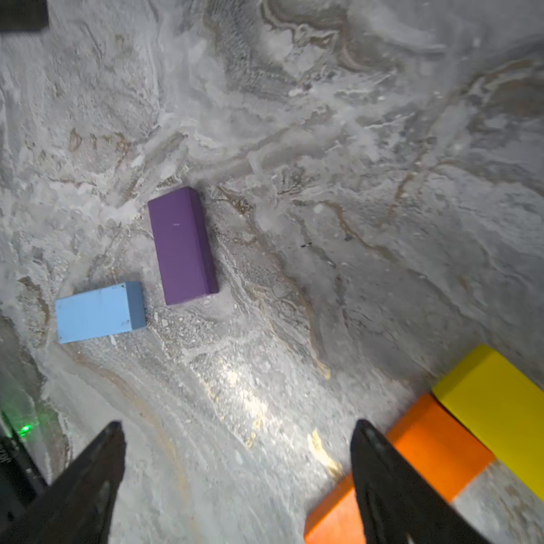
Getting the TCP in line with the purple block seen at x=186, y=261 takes 3 cm left and 1 cm up.
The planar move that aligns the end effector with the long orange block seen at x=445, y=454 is 9 cm right and 4 cm down.
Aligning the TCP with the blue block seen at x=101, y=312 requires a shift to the left.
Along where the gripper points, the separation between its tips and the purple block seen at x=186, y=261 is 10 cm.
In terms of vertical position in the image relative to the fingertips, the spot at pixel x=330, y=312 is further up.
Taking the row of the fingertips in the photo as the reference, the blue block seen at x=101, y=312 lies above it.
